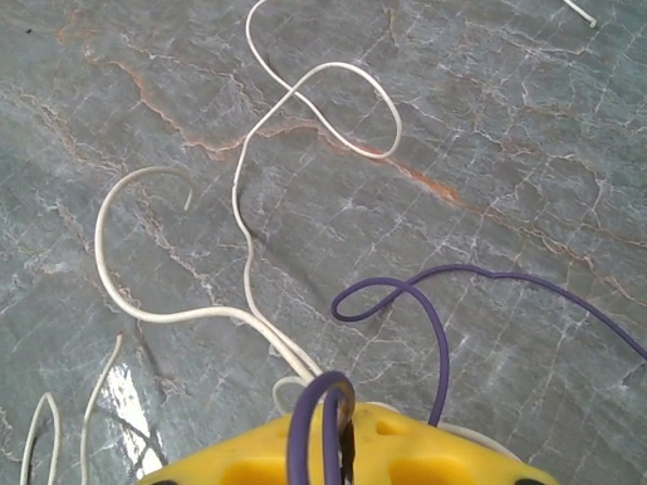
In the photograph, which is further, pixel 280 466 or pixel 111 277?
pixel 111 277

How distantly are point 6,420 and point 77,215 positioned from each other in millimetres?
83

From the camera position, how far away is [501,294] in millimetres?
164

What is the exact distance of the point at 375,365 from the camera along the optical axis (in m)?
0.161

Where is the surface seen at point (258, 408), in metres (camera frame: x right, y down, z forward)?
(-0.021, 0.054, 0.161)

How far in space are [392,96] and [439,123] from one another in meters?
0.026

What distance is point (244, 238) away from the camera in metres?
0.193

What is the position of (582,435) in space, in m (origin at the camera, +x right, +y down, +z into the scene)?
(0.076, 0.057, 0.140)

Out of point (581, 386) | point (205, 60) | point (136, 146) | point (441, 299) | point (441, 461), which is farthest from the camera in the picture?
point (205, 60)

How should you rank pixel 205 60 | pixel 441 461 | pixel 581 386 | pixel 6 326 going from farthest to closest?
1. pixel 205 60
2. pixel 6 326
3. pixel 581 386
4. pixel 441 461

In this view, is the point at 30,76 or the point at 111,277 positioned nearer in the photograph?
the point at 111,277

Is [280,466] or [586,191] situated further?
[586,191]

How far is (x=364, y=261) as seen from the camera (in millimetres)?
179

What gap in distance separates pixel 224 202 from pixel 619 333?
0.495 ft

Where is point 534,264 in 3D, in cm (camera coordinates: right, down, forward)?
(7.3, 0.8, 16.7)

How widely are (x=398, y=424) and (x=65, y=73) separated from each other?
0.858 feet

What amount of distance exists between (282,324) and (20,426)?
9.7 cm

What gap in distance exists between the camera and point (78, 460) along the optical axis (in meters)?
0.163

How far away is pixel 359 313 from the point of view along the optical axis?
0.170 meters

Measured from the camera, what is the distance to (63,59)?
26.7cm

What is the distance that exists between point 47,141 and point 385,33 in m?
0.170

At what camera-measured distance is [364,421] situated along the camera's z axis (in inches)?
3.22

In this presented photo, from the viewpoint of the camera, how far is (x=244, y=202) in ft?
0.659
